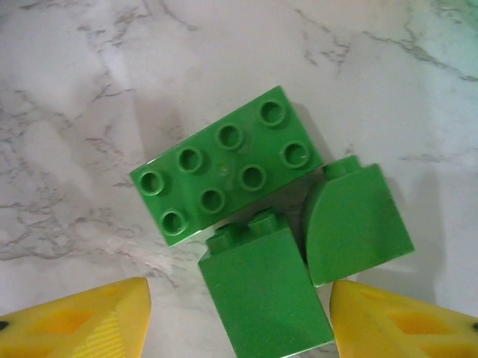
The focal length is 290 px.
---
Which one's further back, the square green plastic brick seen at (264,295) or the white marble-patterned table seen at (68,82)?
white marble-patterned table

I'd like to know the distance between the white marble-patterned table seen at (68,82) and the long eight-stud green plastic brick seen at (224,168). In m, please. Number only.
0.085

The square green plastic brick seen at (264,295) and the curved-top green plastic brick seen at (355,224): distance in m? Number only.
0.035

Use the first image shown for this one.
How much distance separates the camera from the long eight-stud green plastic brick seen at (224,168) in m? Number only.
0.101

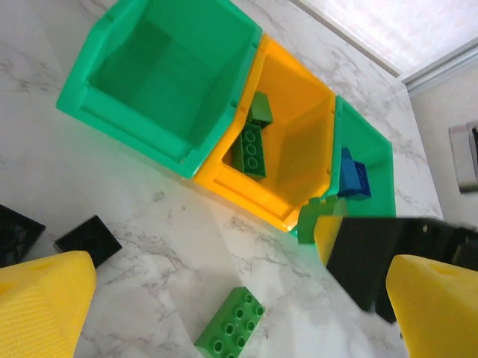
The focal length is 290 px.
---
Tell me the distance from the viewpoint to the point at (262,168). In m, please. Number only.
0.323

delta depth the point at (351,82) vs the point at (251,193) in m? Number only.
0.302

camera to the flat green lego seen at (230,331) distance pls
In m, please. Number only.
0.246

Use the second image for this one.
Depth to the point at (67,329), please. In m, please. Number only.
0.083

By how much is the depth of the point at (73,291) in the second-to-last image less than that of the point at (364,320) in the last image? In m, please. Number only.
0.246

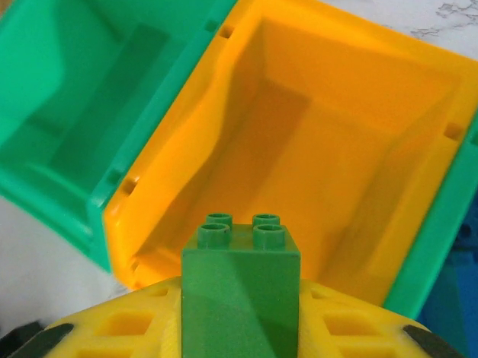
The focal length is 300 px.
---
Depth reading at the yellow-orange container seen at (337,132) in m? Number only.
0.207

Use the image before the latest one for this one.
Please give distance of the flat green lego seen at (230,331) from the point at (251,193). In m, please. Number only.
0.123

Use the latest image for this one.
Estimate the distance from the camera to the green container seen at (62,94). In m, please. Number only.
0.215

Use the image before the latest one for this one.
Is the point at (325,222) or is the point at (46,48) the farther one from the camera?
point at (46,48)

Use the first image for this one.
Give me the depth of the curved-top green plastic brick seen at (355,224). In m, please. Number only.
0.087

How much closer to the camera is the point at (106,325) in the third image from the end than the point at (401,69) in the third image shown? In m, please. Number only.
0.078

